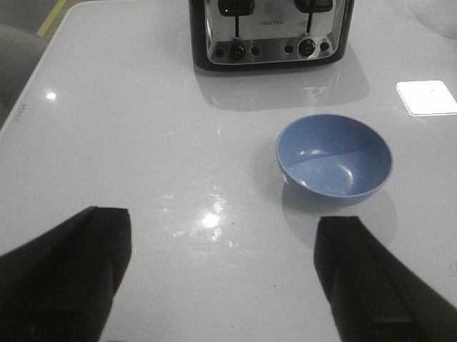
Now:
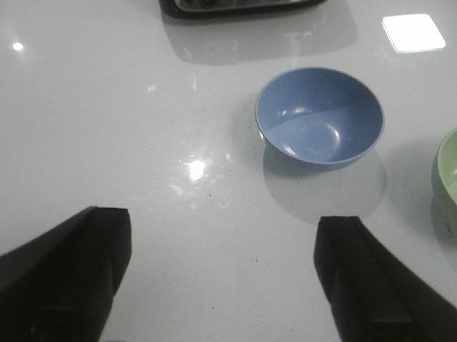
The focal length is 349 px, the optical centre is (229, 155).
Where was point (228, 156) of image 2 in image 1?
[249, 190]
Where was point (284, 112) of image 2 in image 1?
[302, 153]
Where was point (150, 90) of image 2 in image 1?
[180, 130]
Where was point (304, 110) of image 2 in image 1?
[320, 152]
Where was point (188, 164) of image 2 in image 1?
[212, 196]
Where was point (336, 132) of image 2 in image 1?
[349, 172]
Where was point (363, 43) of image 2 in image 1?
[374, 97]
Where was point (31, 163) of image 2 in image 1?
[71, 189]
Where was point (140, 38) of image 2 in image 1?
[174, 87]
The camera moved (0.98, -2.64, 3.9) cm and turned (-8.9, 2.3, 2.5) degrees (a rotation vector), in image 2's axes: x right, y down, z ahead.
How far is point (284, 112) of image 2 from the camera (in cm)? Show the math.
In image 1: (302, 153)
Lens distortion: small
With the camera's turn undone = (302, 153) rotated by (8.9, -2.3, -2.5) degrees = (287, 96)
Parallax in y = 96 - 112 = -16 px
Pixels from centre = 96 - 155 = -59 px
Depth = (focal length * move down - pixels from centre * move ahead) / parallax = (349 * (-2.64) - (-59) * 3.9) / (-16) = (-921.36 - (-230.1)) / (-16) = -691.26 / (-16) = 43.2 cm
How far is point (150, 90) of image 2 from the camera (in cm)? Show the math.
In image 1: (180, 130)
Lens distortion: small
With the camera's turn undone = (180, 130) rotated by (8.9, -2.3, -2.5) degrees = (162, 77)
Parallax in y = 77 - 90 = -13 px
Pixels from centre = 77 - 155 = -78 px
Depth = (focal length * move down - pixels from centre * move ahead) / parallax = (349 * (-2.64) - (-78) * 3.9) / (-13) = (-921.36 - (-304.2)) / (-13) = -617.16 / (-13) = 47.5 cm
